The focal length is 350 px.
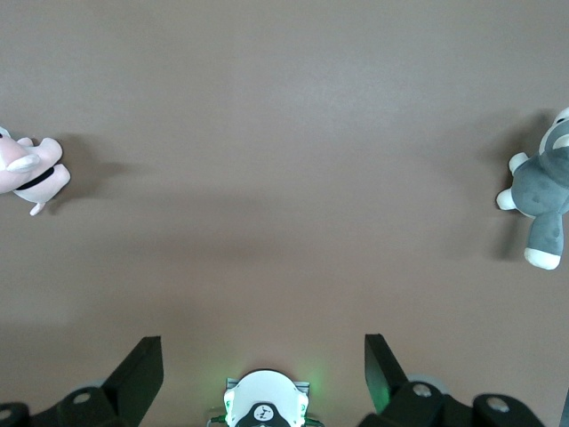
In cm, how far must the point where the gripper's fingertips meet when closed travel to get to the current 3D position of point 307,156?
51.9

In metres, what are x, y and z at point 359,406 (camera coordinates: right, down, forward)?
(0.165, 0.433, 0.773)

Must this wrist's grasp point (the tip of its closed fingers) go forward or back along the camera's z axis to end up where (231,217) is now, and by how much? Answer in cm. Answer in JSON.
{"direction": "forward", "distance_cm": 51.5}

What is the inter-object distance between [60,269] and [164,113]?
1.279 ft

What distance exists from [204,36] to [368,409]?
33.23 inches

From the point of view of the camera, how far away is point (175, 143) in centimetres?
64.8

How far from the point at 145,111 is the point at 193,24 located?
17.7 centimetres

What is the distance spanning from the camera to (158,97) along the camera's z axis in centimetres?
63.0

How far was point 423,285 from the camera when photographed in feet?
2.319

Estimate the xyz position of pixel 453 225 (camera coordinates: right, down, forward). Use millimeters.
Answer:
(331, 21, 678)

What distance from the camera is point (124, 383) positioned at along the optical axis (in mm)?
115

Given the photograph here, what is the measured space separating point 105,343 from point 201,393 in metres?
0.238

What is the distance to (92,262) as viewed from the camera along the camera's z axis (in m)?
0.702

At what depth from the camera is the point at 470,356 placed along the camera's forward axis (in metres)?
0.742

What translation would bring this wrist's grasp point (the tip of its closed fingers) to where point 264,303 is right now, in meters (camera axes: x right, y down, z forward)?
(-0.036, 0.126, 0.556)

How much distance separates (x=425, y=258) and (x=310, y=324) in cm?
27.3

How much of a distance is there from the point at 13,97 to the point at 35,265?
1.083 ft

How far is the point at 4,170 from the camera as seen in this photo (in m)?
0.521

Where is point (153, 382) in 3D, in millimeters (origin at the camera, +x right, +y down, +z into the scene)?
(-55, 69, 140)

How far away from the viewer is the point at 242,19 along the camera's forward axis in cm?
60.0

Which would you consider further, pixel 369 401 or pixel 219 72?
pixel 369 401

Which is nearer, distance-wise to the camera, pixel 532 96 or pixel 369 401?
pixel 532 96

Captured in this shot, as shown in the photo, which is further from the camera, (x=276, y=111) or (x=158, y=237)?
(x=158, y=237)

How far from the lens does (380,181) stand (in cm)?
66.0

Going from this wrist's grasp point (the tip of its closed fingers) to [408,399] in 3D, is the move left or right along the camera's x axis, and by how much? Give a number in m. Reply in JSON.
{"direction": "right", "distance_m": 0.046}
